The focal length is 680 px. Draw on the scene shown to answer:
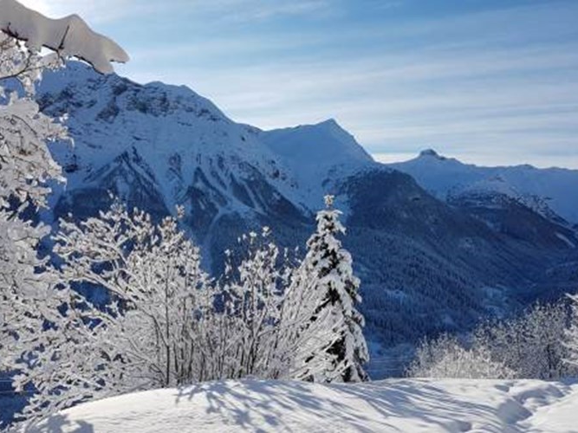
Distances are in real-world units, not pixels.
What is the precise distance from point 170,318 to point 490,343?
2936 inches

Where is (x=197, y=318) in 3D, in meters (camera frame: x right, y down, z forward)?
(-1.45, 1.61, 10.78)

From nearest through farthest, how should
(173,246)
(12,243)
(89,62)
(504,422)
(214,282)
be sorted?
(89,62)
(12,243)
(504,422)
(173,246)
(214,282)

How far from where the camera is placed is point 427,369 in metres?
73.3

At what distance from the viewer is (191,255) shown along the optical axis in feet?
35.0

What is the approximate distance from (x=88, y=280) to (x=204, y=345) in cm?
222

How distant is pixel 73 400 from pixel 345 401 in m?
5.75

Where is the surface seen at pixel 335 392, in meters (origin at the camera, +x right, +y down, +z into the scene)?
(0.47, 1.78, 6.92)

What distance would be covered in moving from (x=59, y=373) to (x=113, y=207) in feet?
8.73

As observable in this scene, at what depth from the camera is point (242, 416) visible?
561 centimetres

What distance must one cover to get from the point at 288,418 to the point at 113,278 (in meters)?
5.99

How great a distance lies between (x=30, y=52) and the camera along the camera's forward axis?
4.41 m

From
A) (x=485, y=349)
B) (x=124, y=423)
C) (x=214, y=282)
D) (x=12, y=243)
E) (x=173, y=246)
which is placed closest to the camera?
(x=12, y=243)

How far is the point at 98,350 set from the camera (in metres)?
10.8

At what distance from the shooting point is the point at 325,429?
17.3 ft

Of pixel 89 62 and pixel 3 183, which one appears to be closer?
pixel 89 62

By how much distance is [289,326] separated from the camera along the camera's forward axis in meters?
10.5

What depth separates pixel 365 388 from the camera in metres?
7.65

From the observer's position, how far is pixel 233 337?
33.0ft

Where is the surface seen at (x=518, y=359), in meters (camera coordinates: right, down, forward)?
(22.69, 14.18, 68.12)

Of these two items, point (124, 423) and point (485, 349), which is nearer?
point (124, 423)

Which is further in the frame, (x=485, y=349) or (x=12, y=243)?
(x=485, y=349)

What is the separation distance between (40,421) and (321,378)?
42.8 feet
